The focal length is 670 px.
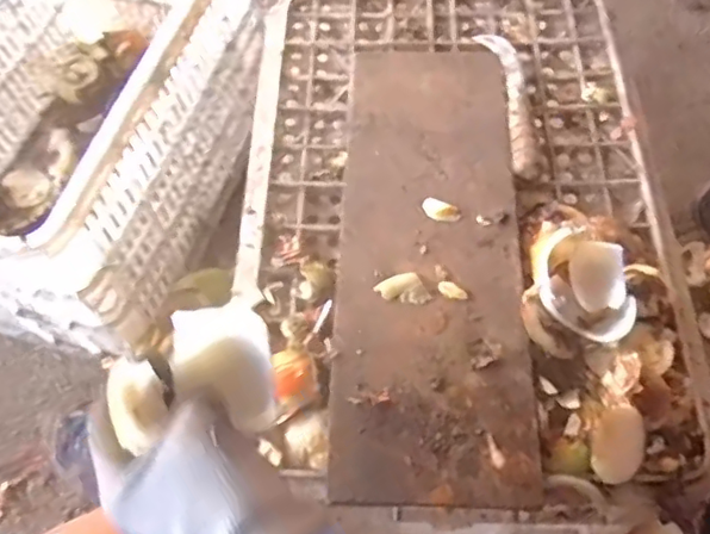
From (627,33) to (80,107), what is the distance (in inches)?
32.63

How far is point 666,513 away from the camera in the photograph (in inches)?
16.98

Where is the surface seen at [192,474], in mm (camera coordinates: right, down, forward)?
(-72, 92, 297)

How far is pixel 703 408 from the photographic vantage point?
0.45 meters

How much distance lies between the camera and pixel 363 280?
497 millimetres

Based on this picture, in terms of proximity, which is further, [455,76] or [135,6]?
[135,6]

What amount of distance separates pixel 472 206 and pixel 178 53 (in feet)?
1.20

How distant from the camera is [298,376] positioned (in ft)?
1.51

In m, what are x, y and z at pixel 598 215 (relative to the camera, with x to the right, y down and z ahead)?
(0.190, -0.040, 0.520)

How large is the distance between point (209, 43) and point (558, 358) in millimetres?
515

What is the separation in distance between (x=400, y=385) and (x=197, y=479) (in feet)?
0.60

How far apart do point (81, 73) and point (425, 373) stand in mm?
734

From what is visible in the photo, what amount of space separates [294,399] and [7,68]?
2.195ft

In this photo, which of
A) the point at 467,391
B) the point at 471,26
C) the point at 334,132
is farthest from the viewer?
the point at 471,26

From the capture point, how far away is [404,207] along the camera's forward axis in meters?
0.53

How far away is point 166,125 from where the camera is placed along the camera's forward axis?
69.6 cm

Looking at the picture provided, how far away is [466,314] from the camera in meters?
0.47

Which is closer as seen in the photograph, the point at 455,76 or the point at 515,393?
the point at 515,393

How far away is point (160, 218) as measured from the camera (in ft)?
2.42

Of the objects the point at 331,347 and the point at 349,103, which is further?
the point at 349,103

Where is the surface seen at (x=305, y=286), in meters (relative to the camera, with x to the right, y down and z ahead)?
(-0.037, 0.015, 0.504)

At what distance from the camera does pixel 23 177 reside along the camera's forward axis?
0.88m

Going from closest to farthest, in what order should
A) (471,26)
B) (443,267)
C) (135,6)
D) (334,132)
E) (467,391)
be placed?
(467,391) < (443,267) < (334,132) < (471,26) < (135,6)
